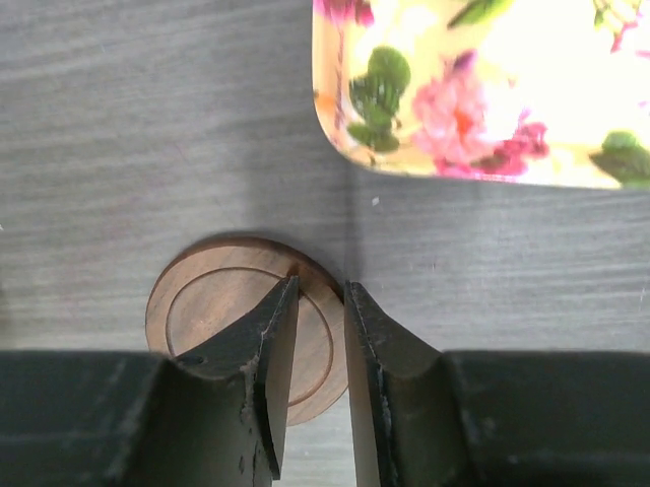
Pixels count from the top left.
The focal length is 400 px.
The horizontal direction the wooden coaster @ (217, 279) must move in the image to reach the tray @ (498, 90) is right.
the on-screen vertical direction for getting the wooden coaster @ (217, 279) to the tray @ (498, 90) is up
